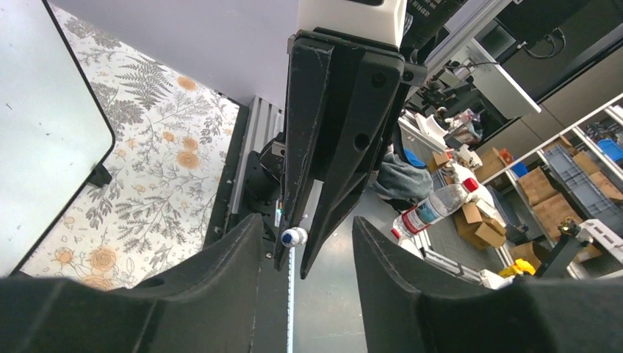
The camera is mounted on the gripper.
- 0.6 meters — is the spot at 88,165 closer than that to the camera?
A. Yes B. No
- A
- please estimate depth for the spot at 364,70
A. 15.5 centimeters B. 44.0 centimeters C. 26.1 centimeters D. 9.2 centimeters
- A
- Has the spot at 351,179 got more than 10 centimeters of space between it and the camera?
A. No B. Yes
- B
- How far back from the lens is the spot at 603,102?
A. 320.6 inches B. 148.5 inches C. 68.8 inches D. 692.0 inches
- B
